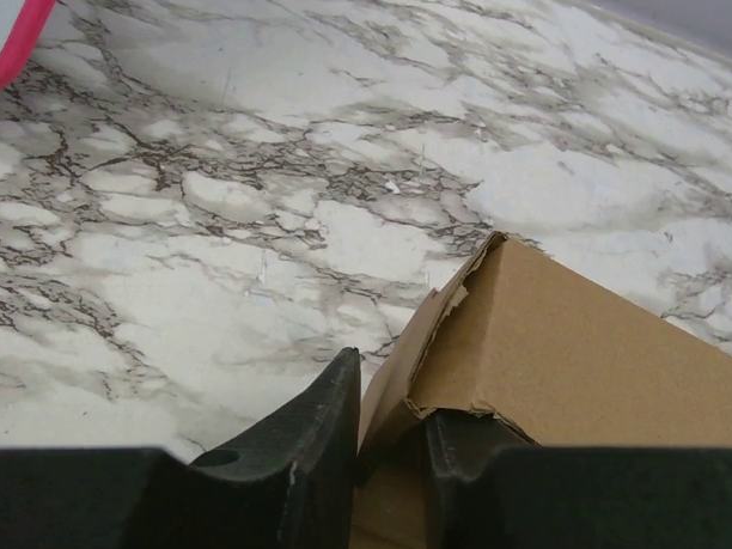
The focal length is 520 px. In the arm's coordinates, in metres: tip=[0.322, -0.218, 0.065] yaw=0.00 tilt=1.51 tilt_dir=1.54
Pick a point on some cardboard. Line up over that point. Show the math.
Cardboard: pixel (526, 347)
Where the gripper would land: (388, 358)
Error right in the image ≈ 0.016 m
Error up in the image ≈ -0.019 m, ignoring height (the point only appears above the landing spot because of the viewpoint)
Image right, in the arm's axes = (cos(yaw), sin(yaw)) = (cos(0.00), sin(0.00)) = (1.000, 0.000)
Image up, in the arm's axes = (-sin(yaw), cos(yaw)) = (0.000, 1.000)
Move = error right · image right + error up · image up = 0.016 · (1.000, 0.000) + (-0.019) · (0.000, 1.000) = (0.016, -0.019) m
Target = tip + move = (0.322, -0.218) + (0.016, -0.019) = (0.338, -0.237) m
Distance to move = √(0.016² + (-0.019)²) = 0.025 m
Lined up before the move (within 0.02 m)? 0.025 ≥ 0.02, so no
